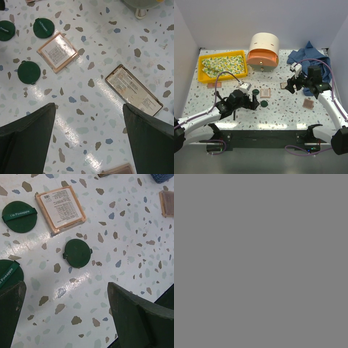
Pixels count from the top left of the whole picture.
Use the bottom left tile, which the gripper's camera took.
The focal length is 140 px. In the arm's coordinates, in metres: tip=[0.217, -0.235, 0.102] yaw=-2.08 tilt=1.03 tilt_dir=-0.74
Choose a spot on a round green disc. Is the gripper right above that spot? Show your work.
Round green disc: at (78, 253)
Spot straight below the gripper: (48, 284)
Error right in the picture ≈ 0.051 m
Error up in the picture ≈ 0.055 m
Picture right, in the arm's axes = (cos(yaw), sin(yaw)) = (cos(-2.08), sin(-2.08)) = (-0.487, -0.873)
Picture up, in the arm's axes = (-sin(yaw), cos(yaw)) = (0.873, -0.487)
Move = error right * picture right + error up * picture up = 0.051 * (-0.487, -0.873) + 0.055 * (0.873, -0.487) = (0.023, -0.071) m
Goal = tip + move = (0.217, -0.235) + (0.023, -0.071) = (0.240, -0.306) m
Length of the move = sqrt(0.023^2 + (-0.071)^2) = 0.075 m
Lined up (within 0.02 m)? 0.075 >= 0.02, so no
